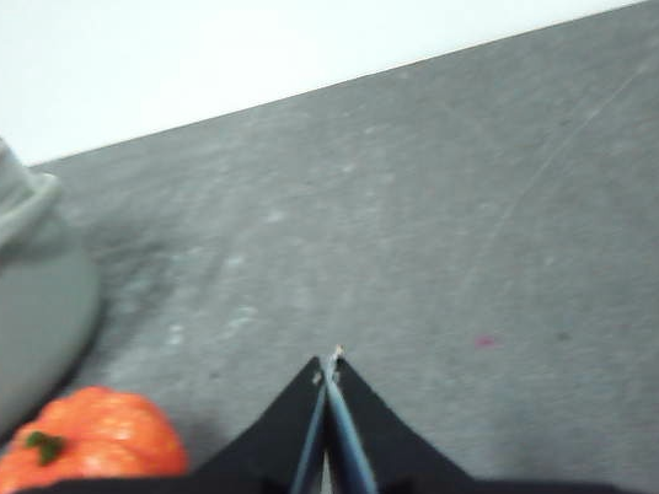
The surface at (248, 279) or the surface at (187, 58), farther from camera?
The surface at (187, 58)
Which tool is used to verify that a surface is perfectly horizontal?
A spirit level.
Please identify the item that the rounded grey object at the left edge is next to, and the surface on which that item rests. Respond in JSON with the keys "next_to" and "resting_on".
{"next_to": "orange pumpkin with a green stem", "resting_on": "dark grey surface"}
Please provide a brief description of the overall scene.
The photo shows a worn, dark grey surface with scuffs, a long pale scratch and a small pink mark, set against a plain white background. An orange pumpkin with a green stem is at the lower left, beside a rounded grey object that is only partly in view. The dark fingers of a gripper extend into the frame from the bottom.
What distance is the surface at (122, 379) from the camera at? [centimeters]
About 35.2 cm
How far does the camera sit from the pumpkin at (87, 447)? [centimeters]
About 23.4 cm
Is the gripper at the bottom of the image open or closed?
It is closed.
